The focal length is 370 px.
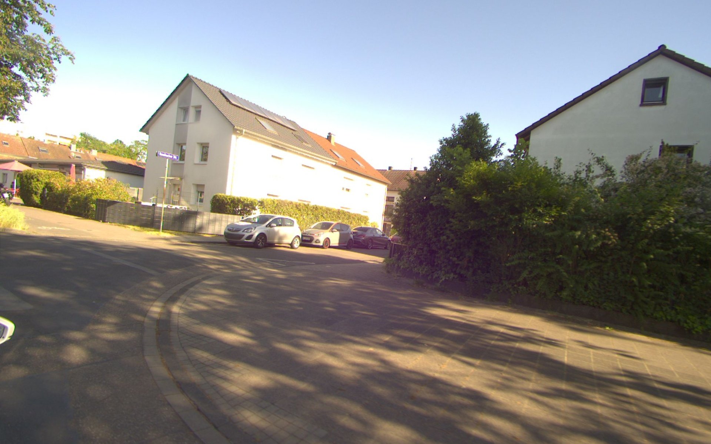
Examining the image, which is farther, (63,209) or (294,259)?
(63,209)

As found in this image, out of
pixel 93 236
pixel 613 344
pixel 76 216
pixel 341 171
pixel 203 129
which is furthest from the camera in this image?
pixel 341 171

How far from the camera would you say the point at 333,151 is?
3611 centimetres

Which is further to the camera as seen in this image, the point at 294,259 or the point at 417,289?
the point at 294,259

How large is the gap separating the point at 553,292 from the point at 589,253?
102 cm

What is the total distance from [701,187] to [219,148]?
23723 millimetres

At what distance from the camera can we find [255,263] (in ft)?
36.6

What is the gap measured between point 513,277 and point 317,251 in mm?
11234

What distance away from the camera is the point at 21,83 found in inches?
619

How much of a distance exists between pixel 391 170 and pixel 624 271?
165 ft

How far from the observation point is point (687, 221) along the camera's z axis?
7.54 meters

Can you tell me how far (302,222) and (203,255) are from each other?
11850 millimetres

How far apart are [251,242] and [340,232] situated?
6625 mm

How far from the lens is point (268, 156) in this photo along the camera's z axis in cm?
2633

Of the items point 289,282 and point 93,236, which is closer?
point 289,282

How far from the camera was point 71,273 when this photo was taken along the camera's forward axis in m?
6.62

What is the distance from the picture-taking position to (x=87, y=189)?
19.3 meters

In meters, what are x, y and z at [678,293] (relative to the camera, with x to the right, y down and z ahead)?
(5.87, 1.08, 6.67)

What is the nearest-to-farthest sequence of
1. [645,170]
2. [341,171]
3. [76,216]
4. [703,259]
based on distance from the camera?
[703,259], [645,170], [76,216], [341,171]

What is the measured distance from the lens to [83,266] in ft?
24.2

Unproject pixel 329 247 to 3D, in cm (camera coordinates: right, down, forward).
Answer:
(-151, 80, 1952)

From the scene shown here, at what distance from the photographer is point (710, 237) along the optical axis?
6.60 meters

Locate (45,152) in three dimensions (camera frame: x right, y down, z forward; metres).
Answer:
(-56.36, -13.87, 66.11)
